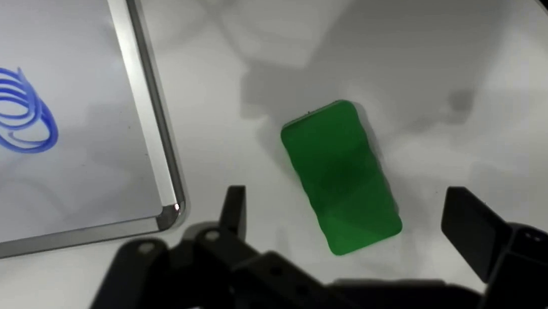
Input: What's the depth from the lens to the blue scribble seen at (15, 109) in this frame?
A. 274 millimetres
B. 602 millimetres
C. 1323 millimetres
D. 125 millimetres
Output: A
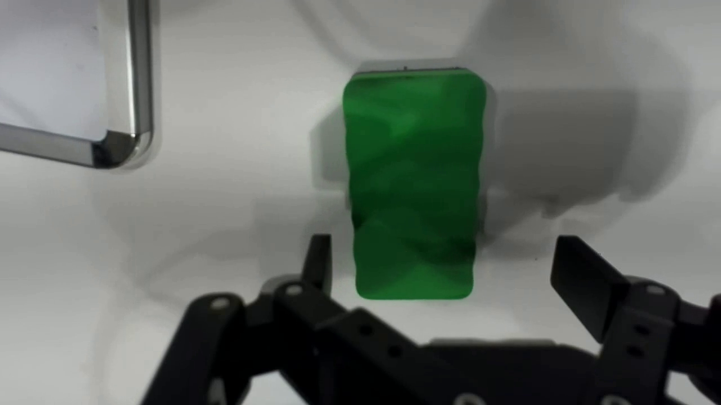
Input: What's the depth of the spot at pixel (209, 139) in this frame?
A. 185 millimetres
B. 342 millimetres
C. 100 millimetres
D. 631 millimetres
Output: A
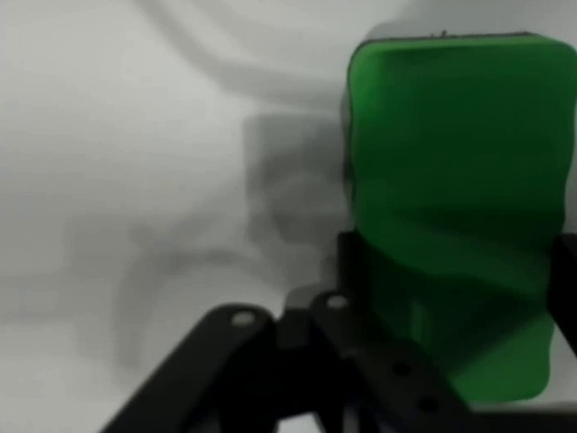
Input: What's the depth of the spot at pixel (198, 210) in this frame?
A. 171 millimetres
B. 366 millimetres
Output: A
